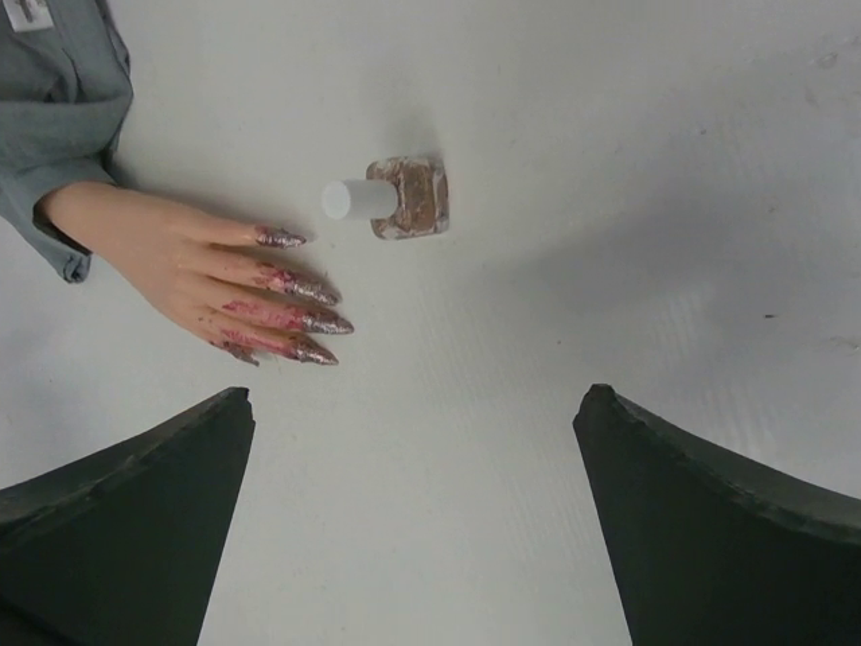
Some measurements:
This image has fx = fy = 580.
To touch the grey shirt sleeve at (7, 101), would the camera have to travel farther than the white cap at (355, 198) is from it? Yes.
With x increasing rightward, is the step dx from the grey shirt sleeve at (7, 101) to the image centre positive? Yes.
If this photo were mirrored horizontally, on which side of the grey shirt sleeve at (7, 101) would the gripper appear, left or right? Left.
